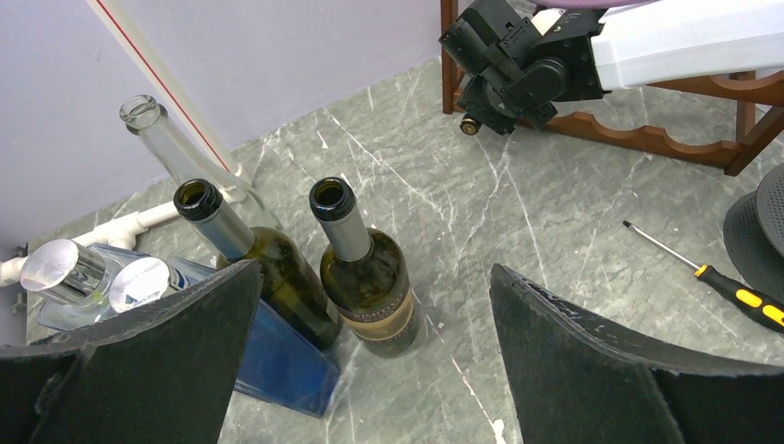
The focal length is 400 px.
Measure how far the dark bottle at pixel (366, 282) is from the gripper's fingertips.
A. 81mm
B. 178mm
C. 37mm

B

